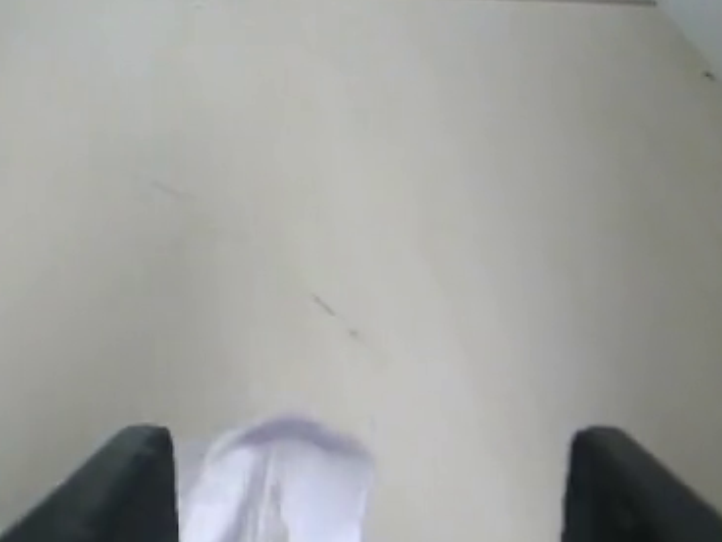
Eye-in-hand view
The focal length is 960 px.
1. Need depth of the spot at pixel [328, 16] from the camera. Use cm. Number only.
72.5
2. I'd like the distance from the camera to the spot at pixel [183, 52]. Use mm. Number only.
660
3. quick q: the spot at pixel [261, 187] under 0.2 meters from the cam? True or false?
false
